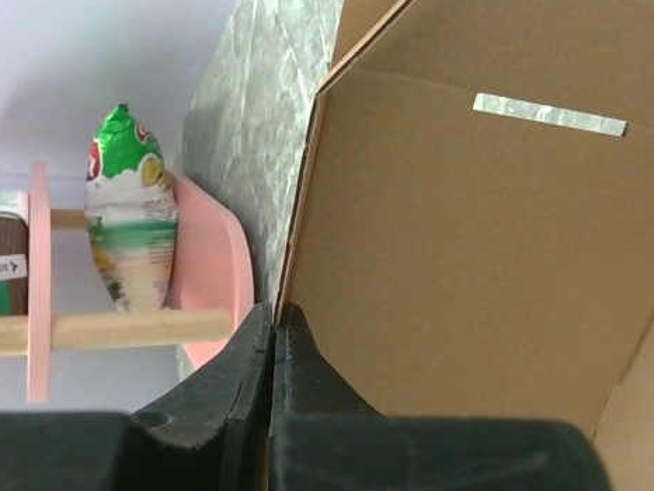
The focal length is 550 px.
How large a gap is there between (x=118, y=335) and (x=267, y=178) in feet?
0.61

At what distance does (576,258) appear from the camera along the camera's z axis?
18.7 cm

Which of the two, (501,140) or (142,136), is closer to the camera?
(501,140)

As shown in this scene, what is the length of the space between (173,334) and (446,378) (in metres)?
0.32

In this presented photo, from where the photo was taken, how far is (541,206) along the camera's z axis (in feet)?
0.57

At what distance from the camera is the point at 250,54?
1.796ft

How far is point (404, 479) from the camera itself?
3.2cm

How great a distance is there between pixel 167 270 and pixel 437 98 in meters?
0.56

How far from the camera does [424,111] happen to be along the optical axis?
0.479ft

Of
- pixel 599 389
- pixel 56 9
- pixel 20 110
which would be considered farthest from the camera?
pixel 20 110

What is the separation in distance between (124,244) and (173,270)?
7.2 cm

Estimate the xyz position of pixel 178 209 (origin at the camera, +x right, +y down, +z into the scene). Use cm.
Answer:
(-18.1, -4.4, 66.5)

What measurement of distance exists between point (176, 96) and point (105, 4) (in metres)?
0.17

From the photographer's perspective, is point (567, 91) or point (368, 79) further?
point (567, 91)

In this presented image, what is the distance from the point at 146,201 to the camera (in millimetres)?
632

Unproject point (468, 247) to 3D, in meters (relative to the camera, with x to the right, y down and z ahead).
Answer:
(0.043, 0.001, 0.173)

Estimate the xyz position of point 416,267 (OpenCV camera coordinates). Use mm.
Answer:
(27, 7, 168)

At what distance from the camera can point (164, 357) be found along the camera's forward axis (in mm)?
803

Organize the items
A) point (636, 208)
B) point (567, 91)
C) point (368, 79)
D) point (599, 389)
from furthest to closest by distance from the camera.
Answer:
point (599, 389) → point (636, 208) → point (567, 91) → point (368, 79)

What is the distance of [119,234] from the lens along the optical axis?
2.034ft

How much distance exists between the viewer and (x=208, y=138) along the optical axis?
663 mm

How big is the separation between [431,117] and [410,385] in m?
0.09

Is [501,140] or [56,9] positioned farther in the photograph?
[56,9]
